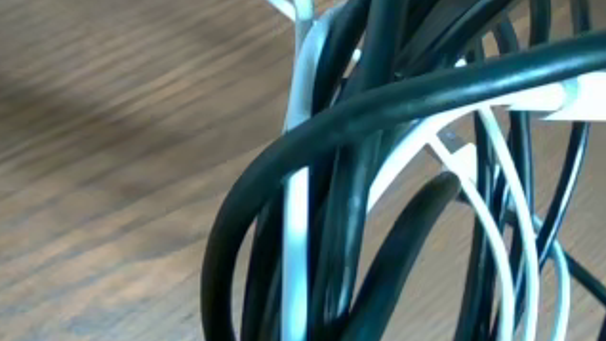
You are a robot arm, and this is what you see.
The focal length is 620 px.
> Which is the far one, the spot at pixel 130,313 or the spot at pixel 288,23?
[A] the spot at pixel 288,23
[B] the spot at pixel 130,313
[A]
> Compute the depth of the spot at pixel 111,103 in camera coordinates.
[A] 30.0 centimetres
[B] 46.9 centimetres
[A]
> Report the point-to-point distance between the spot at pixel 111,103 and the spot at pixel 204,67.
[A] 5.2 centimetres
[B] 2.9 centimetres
[A]
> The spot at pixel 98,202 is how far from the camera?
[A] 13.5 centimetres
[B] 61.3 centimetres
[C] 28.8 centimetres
[C]
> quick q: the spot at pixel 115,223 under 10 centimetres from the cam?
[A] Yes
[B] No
[B]
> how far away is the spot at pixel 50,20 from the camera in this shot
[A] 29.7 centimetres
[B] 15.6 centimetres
[A]
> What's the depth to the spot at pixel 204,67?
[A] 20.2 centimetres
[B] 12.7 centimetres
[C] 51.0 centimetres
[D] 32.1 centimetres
[D]
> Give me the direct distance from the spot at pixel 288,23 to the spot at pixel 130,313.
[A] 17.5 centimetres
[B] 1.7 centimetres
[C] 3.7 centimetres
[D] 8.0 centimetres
[A]
